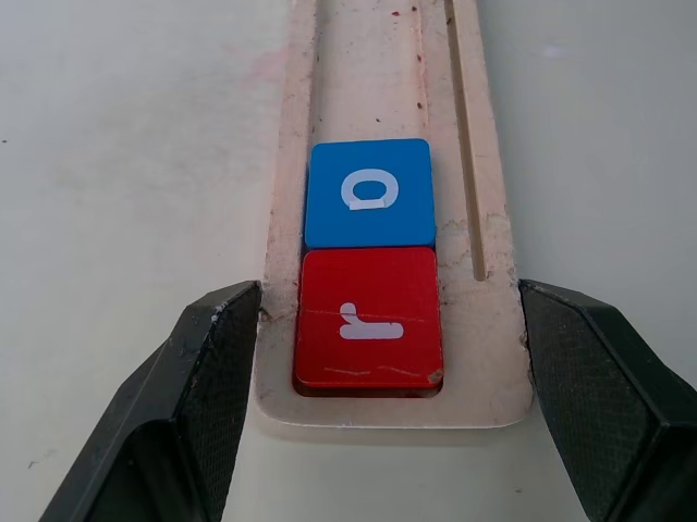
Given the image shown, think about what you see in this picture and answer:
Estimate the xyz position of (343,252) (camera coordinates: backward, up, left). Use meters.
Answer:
(-0.103, 0.002, 0.001)

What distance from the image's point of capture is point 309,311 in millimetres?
97

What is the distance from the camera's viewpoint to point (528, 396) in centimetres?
9.2

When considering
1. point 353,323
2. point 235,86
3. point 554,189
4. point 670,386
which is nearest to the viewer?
point 670,386

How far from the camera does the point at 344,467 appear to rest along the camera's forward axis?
93 mm

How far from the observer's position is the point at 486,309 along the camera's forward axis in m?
0.100

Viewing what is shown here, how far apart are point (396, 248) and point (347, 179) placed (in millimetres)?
23

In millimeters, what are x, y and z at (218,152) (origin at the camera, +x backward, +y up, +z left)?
(-131, 34, 40)

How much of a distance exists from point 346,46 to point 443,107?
4.2 centimetres

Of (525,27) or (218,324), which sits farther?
(525,27)

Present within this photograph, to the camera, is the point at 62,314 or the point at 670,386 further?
the point at 62,314

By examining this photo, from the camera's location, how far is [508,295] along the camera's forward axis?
0.332 ft

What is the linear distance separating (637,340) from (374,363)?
4.8 cm

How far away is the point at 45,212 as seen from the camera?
0.127 meters

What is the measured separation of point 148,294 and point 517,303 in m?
0.094

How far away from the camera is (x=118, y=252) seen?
120 mm

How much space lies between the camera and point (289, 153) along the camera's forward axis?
0.402ft

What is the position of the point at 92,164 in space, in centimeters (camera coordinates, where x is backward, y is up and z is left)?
(-13.3, 3.1, 8.1)

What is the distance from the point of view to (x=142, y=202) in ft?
0.415

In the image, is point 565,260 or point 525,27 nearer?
point 565,260

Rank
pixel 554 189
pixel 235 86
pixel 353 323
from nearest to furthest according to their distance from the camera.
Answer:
1. pixel 353 323
2. pixel 554 189
3. pixel 235 86

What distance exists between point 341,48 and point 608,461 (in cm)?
13.4

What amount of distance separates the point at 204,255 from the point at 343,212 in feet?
0.135
